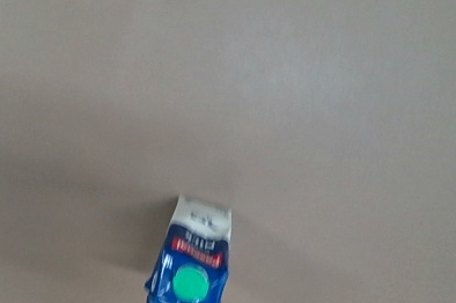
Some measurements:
the green cap span across ... 1.4 inches
the green cap depth from viewpoint ... 18.1 inches
